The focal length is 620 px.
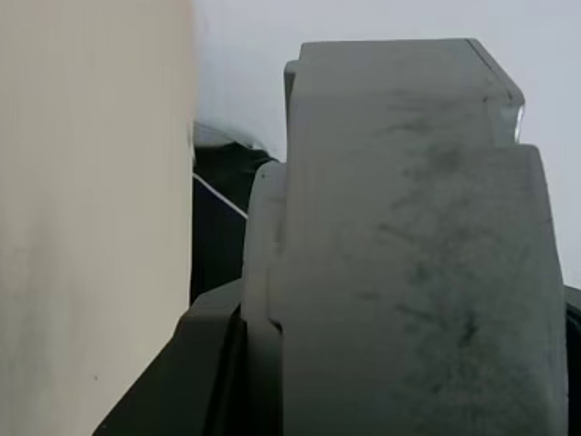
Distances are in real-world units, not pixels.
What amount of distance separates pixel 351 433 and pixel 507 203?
3.3cm

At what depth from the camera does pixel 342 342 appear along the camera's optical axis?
6.6 cm

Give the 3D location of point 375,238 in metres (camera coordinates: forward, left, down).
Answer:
(0.071, -0.010, 0.002)

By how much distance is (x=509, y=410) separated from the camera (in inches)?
2.45

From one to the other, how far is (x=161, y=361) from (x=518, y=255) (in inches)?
1.65

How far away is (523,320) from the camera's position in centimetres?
6.5

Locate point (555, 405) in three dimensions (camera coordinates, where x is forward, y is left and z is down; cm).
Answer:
(6.2, -2.8, 2.0)

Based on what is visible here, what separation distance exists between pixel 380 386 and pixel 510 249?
0.022m

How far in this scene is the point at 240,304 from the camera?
3.11 inches

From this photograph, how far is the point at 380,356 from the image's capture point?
65 millimetres

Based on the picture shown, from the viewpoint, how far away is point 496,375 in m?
0.063

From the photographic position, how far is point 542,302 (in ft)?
0.219

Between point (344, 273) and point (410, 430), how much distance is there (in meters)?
0.018

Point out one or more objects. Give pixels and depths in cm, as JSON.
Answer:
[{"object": "housing", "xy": [408, 339], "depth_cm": 6.5}]

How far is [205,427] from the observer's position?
6.0 centimetres
